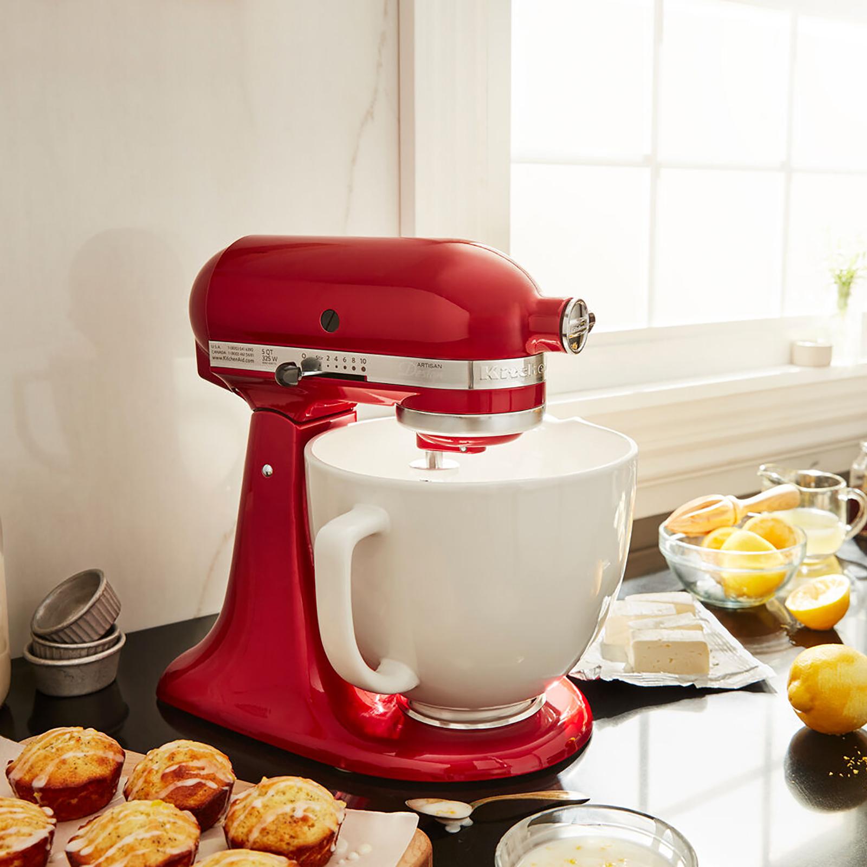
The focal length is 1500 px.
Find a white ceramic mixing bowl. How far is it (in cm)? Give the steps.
Location: (466, 562)
Edges: (318, 601), (631, 520)
Size in pixels = √((631 − 318)² + (601 − 520)²) = 323 px
True size ≈ 20.7 cm
Distance = focal length × true size ÷ size in pixels = 1500 × 20.7 ÷ 323 = 96.1 cm
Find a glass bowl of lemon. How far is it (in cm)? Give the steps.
Location: (735, 561)
Edges: (670, 566), (804, 552)
Size in pixels = √((804 − 670)² + (566 − 552)²) = 135 px
True size ≈ 11.8 cm
Distance = focal length × true size ÷ size in pixels = 1500 × 11.8 ÷ 135 = 131.1 cm
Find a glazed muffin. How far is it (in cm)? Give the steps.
Location: (68, 771)
Edges: (7, 778), (122, 764)
Size in pixels = √((122 − 7)² + (778 − 764)²) = 116 px
True size ≈ 7.2 cm
Distance = focal length × true size ÷ size in pixels = 1500 × 7.2 ÷ 116 = 93.1 cm
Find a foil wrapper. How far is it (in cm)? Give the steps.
Location: (720, 662)
Edges: (570, 673), (769, 666)
Size in pixels = √((769 − 570)² + (673 − 666)²) = 199 px
True size ≈ 15.3 cm
Distance = focal length × true size ÷ size in pixels = 1500 × 15.3 ÷ 199 = 115.3 cm
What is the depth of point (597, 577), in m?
0.977
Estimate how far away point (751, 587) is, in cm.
128.8
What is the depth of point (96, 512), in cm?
121.3
